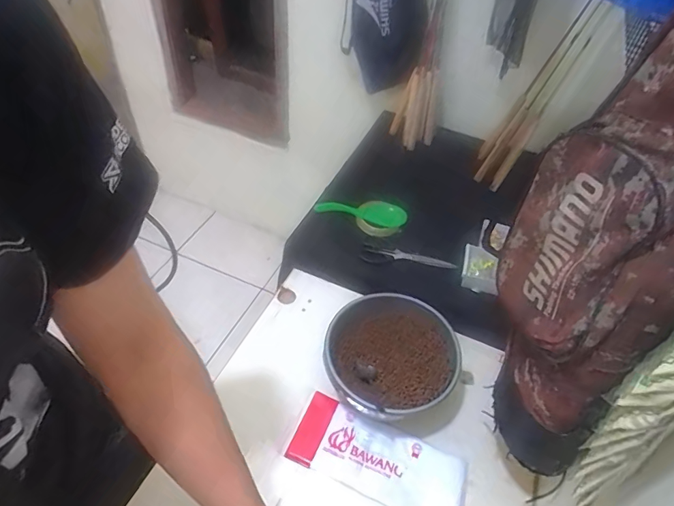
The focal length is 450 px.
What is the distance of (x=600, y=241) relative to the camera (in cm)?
38.4

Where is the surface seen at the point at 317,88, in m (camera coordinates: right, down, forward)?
(-0.056, -0.482, 1.316)

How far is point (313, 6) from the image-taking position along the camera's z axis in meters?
1.158

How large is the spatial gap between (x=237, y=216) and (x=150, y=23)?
716 millimetres

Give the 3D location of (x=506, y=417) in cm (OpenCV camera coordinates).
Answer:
(21.5, 20.8, 56.8)

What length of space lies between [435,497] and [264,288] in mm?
1181

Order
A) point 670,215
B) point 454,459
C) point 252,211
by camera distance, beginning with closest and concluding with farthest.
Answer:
point 670,215 → point 454,459 → point 252,211

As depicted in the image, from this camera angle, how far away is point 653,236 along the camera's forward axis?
0.340 meters

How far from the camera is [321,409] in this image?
27.16 inches

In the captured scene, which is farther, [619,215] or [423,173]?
[423,173]

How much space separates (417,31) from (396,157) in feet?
1.155

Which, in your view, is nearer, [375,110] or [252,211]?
[375,110]

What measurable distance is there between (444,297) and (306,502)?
1.402ft

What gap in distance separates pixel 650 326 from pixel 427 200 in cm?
89.1

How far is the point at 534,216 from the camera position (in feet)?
1.509

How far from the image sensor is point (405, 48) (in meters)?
1.066

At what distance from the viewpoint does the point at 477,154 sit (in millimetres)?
1177

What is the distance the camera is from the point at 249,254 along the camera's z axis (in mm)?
1745

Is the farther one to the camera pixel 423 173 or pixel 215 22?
pixel 215 22

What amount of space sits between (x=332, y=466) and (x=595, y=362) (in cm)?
38.6

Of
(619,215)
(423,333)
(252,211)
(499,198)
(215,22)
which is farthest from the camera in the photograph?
(252,211)

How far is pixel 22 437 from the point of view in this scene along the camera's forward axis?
1.108 feet

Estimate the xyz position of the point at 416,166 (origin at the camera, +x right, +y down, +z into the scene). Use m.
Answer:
(0.224, -0.248, 1.274)
